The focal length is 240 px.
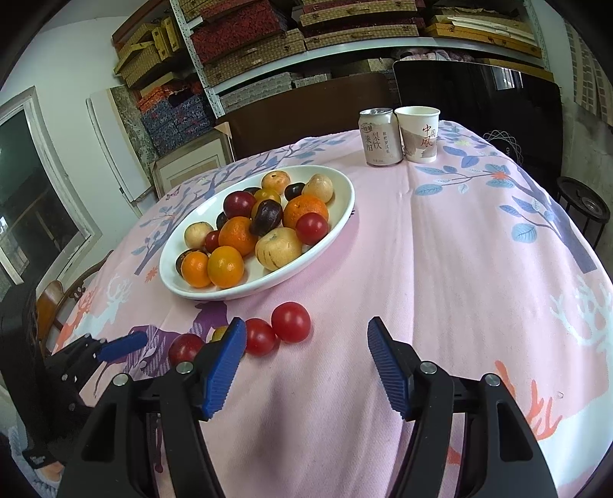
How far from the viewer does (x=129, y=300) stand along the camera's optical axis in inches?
11.25

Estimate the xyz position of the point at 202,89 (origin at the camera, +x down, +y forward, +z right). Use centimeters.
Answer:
(-100.6, 100.6, -61.3)

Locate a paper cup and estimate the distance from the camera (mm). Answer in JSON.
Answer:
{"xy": [418, 134], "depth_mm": 285}

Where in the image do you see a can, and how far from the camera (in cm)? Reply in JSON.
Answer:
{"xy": [379, 138], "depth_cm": 31.2}

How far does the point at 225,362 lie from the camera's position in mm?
85

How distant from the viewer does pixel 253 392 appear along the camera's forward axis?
15.1 centimetres

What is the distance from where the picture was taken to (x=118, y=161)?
102.3 cm

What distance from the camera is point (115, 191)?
104.5 centimetres

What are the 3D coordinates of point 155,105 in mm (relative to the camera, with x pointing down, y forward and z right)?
(-1015, 1046, -991)

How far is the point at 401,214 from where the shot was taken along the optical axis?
0.24 m

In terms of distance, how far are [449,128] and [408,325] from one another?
19.12 inches

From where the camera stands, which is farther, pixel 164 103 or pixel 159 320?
pixel 164 103

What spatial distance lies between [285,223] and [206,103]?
1324mm

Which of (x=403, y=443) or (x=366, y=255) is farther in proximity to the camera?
(x=366, y=255)

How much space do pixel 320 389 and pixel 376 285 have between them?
0.306 ft

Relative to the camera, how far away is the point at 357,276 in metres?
0.20

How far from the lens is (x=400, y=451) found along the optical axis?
0.309ft

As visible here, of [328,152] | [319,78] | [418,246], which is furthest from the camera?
[319,78]

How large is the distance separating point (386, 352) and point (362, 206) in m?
0.22
